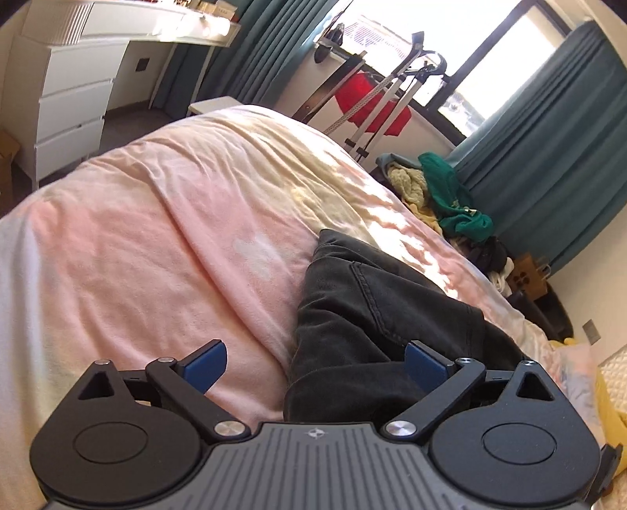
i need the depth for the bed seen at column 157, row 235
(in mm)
around 235 millimetres
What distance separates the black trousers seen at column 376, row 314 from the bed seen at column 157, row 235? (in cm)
around 20.8 centimetres
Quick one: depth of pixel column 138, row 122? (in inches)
around 54.1 inches
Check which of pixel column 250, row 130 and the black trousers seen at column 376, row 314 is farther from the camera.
pixel column 250, row 130
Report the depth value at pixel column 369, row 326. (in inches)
around 9.5 inches
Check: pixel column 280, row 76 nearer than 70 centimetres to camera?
no
